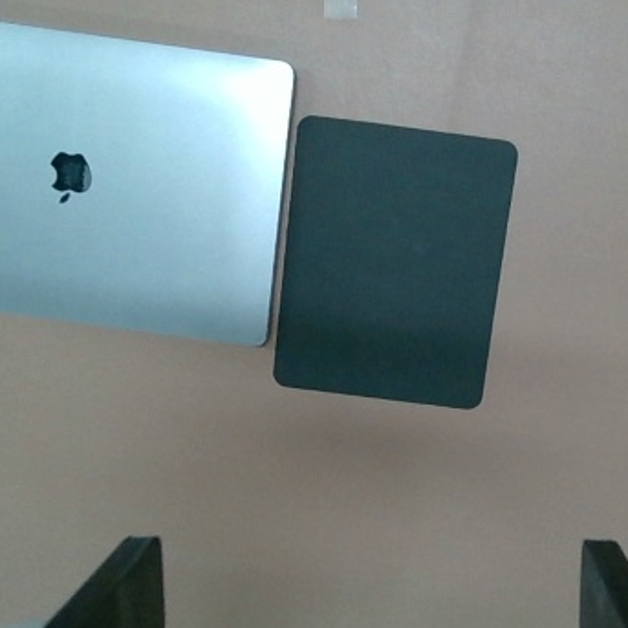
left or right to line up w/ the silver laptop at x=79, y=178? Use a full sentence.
The silver laptop at x=79, y=178 lies to the gripper's left.
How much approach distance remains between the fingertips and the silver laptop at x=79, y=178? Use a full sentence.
The along-axis distance from the fingertips to the silver laptop at x=79, y=178 works out to 14.1 inches.
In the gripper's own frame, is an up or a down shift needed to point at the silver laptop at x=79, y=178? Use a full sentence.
In the tool frame, pointing straight at the silver laptop at x=79, y=178 requires the gripper to move up.
